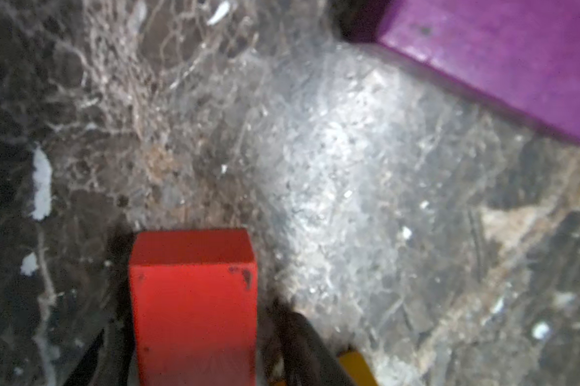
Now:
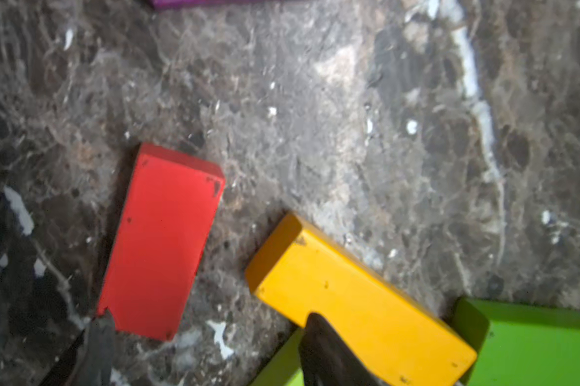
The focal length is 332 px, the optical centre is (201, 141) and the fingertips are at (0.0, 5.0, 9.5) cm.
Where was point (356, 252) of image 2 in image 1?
out of view
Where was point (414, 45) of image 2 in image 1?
out of view
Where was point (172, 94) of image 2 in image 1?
[304, 150]
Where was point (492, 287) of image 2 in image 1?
out of view
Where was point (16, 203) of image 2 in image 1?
[41, 174]
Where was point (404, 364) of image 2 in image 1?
out of view
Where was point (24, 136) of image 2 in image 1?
[96, 101]
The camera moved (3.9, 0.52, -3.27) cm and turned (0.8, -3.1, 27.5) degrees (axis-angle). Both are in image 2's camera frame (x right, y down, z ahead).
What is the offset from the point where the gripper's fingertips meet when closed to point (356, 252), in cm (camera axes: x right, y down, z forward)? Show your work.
Match in image 1: out of view, so can't triangulate
Depth by eye ≈ 13.3 cm
Right of the camera ≈ 6.2 cm
Down from the camera ≈ 4.2 cm
Offset = (right, down, depth) - fingertips = (6.2, 4.2, 13.3) - (0.0, 5.0, 9.5) = (6.2, -0.8, 3.8) cm
Between the fingers? no
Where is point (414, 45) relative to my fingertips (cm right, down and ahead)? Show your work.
Match in image 1: out of view, so can't triangulate
Depth by eye ≈ 11.7 cm
Right of the camera ≈ 7.5 cm
Down from the camera ≈ -3.2 cm
Offset = (right, down, depth) - fingertips = (7.5, -3.2, 11.7) - (0.0, 5.0, 9.5) = (7.5, -8.2, 2.2) cm
Between the fingers? no
